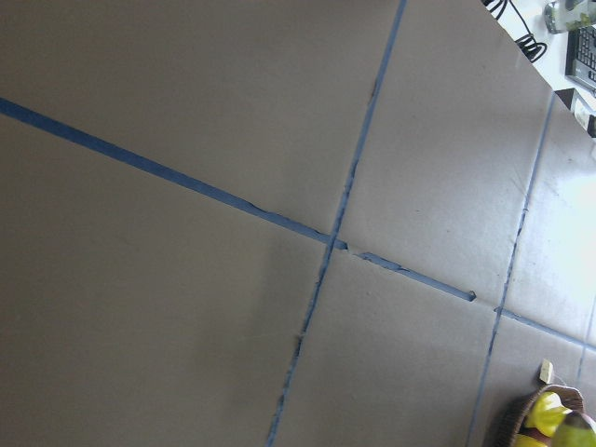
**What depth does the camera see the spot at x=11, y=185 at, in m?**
Roughly 0.296 m

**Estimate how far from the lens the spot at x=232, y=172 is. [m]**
Roughly 0.397 m

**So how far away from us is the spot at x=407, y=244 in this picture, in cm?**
Roughly 55.4 cm

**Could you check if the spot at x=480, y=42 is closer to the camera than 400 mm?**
No

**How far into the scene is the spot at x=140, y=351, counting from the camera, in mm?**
Roughly 358 mm

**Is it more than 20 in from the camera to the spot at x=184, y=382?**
No

